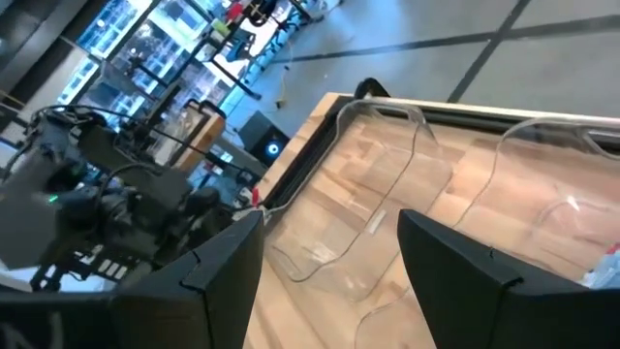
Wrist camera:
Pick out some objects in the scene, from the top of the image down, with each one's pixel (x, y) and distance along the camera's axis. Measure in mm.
black computer tower: [261, 138], 1992 mm
clear plastic tray: [549, 200], 319 mm
clear plastic tray: [337, 235], 506 mm

